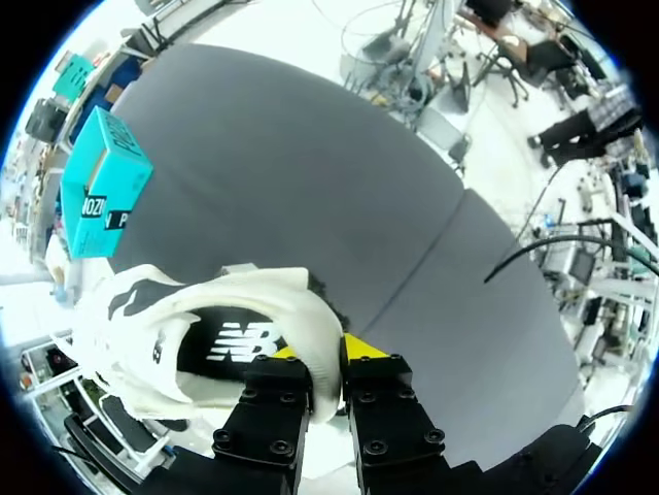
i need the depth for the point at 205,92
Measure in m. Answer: About 0.369m.
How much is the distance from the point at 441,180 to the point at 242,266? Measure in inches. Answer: About 15.6in.
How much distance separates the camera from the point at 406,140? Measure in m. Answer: About 0.361m.
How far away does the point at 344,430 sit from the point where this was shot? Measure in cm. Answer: About 27.3cm.
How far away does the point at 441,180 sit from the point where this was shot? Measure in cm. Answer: About 36.0cm.
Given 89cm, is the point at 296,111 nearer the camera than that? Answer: Yes.
